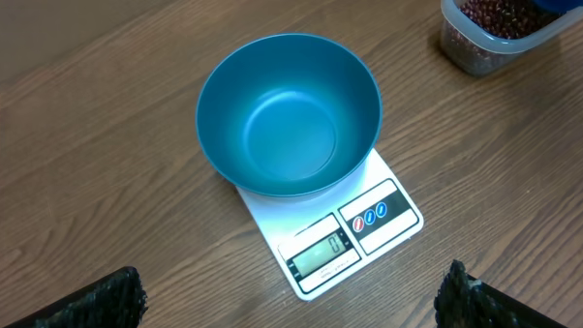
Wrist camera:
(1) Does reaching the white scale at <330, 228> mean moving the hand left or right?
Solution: Right.
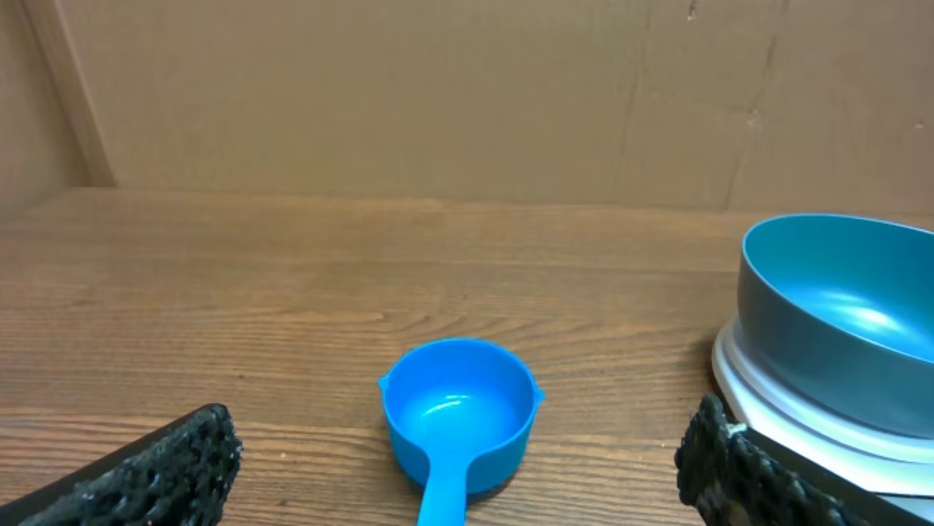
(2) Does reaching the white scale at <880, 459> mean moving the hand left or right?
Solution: Right.
